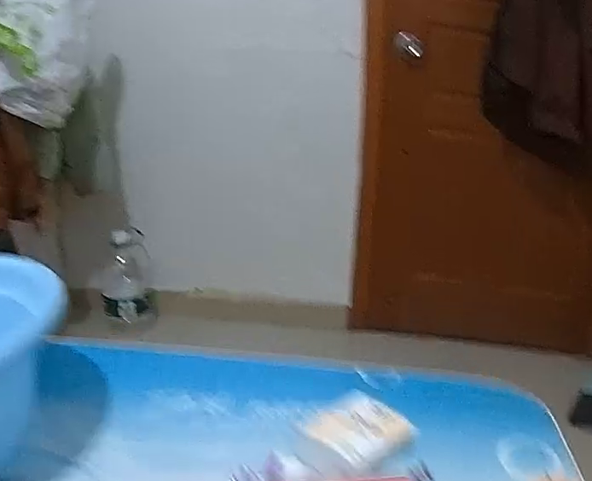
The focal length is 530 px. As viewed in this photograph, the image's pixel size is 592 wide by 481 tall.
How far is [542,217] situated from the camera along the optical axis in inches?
58.97

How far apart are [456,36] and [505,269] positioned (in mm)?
715

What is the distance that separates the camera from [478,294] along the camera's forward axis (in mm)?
1591

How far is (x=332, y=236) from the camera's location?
1.608 metres

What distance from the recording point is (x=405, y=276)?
63.12 inches

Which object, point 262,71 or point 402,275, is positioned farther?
point 402,275

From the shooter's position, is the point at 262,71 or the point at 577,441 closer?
the point at 577,441

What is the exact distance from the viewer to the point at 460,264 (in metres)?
1.574

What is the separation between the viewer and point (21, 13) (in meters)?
0.968

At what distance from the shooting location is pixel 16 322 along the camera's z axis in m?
0.331

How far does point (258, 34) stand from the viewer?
144.3cm

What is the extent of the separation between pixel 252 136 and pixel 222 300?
21.35 inches

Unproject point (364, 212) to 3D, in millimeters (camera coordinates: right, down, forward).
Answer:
(206, -87, 1562)

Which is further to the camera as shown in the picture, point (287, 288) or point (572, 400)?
point (287, 288)

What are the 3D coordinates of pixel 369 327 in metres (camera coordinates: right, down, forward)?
(0.241, 0.273, 1.666)

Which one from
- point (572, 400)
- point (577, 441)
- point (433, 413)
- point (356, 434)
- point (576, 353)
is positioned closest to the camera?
point (356, 434)

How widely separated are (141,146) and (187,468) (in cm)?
142.1

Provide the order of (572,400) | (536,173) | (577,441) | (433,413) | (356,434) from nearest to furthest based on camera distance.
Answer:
(356,434) < (433,413) < (577,441) < (572,400) < (536,173)

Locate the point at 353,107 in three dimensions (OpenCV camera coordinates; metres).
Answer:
(0.172, -0.392, 1.485)

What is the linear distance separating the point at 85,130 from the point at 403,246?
971 millimetres

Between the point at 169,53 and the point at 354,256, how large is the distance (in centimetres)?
83.1

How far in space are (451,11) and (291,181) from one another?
0.712 metres

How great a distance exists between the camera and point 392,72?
143.6cm
